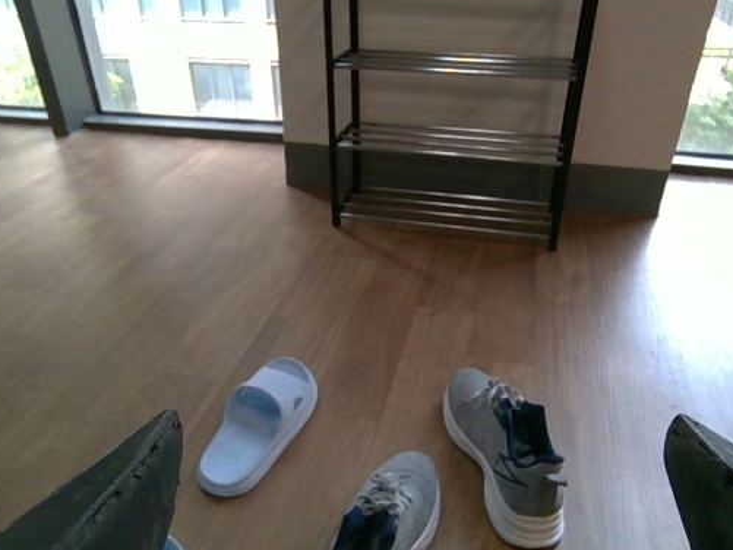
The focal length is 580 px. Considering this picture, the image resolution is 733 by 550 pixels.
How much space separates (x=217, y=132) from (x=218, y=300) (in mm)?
1031

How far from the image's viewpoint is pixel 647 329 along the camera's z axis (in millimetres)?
988

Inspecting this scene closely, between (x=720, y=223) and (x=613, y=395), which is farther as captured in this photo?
(x=720, y=223)

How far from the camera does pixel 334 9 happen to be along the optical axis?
4.293 ft

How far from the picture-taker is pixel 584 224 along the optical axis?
1362mm

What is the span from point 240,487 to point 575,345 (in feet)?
1.891

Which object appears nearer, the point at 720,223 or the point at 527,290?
the point at 527,290

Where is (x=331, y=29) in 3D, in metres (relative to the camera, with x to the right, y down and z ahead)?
(-0.075, -0.522, 1.262)

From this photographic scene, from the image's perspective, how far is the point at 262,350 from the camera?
95.5cm

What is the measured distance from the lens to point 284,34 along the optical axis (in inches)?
54.41

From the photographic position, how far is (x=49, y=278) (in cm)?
117.2

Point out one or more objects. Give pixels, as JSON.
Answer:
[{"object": "rack", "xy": [452, 104]}]

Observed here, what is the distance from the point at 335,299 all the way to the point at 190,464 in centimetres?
42.7

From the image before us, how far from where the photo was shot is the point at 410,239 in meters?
1.302

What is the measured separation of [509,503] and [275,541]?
26.9 cm

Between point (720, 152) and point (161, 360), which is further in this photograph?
point (720, 152)

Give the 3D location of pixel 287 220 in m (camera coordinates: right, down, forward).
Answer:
(-0.187, -0.129, 1.395)

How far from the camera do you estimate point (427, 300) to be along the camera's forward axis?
1081 mm
